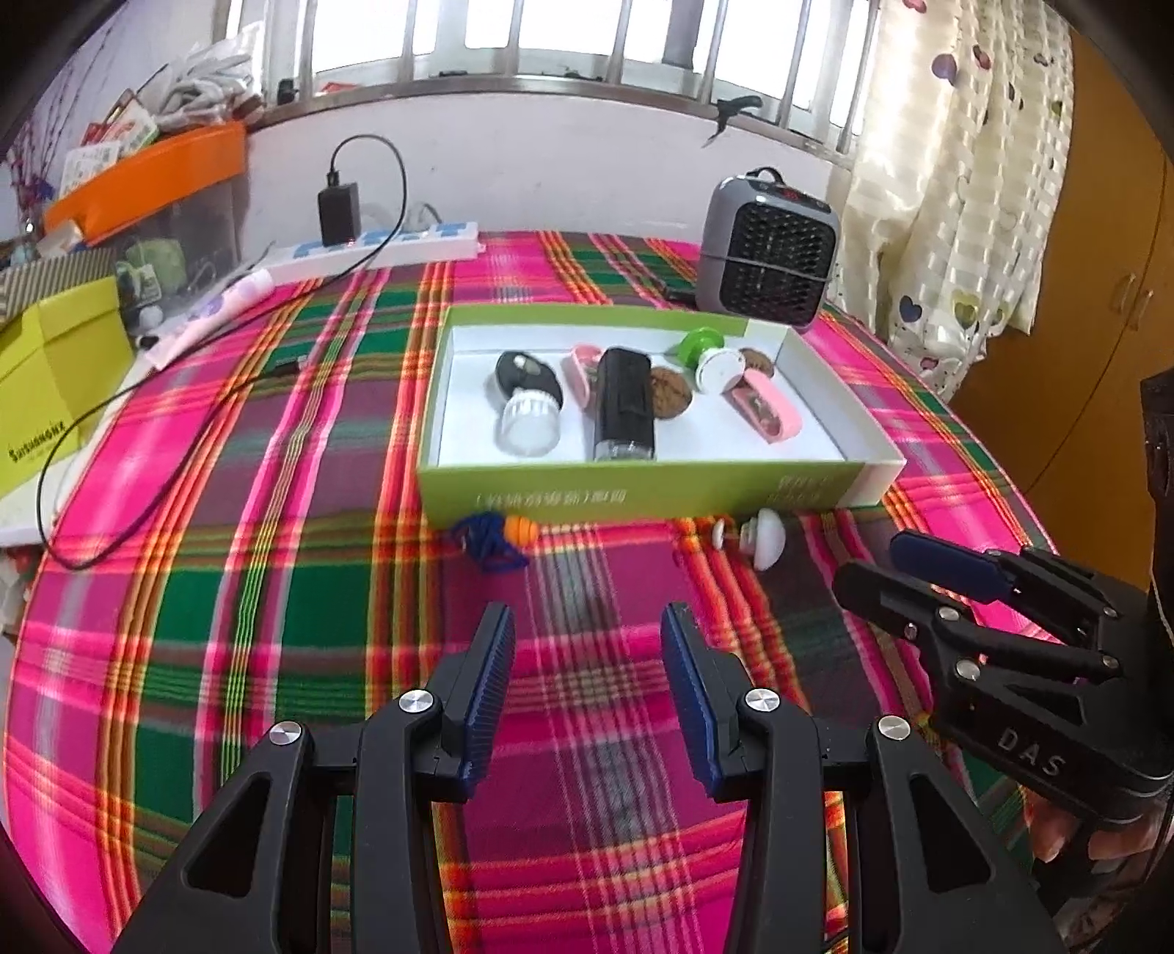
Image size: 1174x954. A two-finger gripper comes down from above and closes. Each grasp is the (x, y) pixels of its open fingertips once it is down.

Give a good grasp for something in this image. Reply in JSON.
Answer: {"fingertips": [[676, 387], [779, 382]]}

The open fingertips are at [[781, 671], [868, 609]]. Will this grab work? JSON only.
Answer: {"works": false, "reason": "misses"}

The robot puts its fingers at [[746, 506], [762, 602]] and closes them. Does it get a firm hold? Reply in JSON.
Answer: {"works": false, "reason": "blocked"}

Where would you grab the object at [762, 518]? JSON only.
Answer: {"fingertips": [[718, 567], [792, 546]]}

